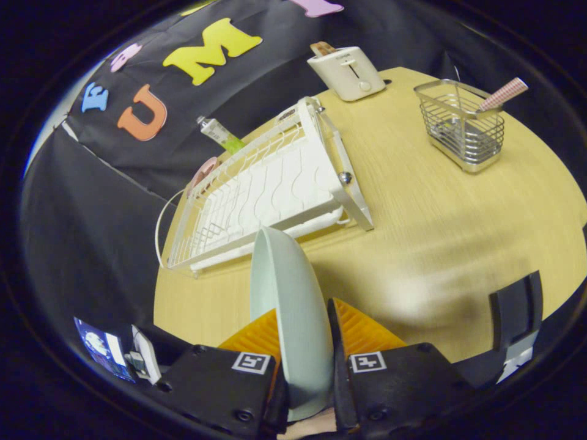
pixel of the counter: x=438, y=201
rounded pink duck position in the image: Not visible
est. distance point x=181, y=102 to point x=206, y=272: 31.3 inches
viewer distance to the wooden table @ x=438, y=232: 5.9 inches
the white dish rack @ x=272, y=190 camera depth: 13.9 inches
